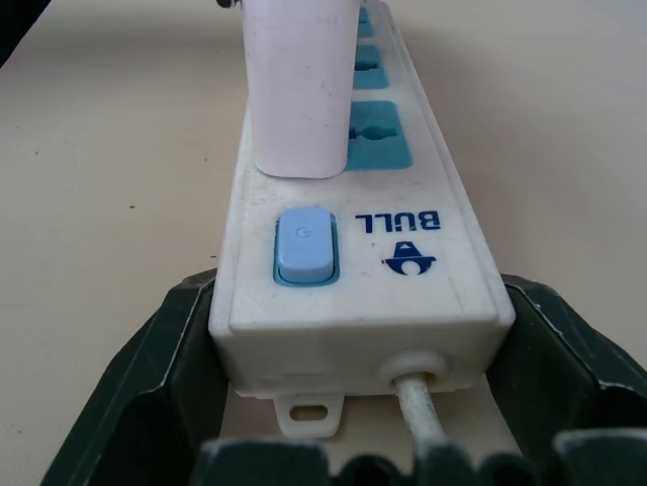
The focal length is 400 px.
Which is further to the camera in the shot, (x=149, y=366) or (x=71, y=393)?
(x=71, y=393)

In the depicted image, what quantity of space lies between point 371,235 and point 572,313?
0.126ft

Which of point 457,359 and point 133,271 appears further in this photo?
point 133,271

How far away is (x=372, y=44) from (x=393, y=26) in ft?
0.066

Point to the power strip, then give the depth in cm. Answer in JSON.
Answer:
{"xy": [404, 273], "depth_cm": 7.5}

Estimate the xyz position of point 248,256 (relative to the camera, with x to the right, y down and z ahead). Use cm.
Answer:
(-1.4, 0.3, 7.9)

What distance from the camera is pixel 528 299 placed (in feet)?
0.239

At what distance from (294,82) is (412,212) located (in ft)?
0.118

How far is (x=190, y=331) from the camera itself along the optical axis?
0.221 ft

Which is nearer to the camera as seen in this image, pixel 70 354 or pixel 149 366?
pixel 149 366

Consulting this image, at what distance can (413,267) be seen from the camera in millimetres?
76

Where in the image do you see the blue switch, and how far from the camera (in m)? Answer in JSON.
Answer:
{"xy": [304, 247], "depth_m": 0.076}

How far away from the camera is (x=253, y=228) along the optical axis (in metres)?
0.085

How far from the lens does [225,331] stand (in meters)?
0.069

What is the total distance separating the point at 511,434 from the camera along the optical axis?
0.295 feet

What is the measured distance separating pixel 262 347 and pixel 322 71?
0.176 feet

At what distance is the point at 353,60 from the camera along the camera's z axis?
0.080 m

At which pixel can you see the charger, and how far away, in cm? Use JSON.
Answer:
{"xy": [298, 86], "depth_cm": 8.0}

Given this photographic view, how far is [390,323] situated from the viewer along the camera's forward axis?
70 millimetres

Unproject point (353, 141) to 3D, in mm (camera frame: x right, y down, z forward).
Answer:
(9, -26, 103)
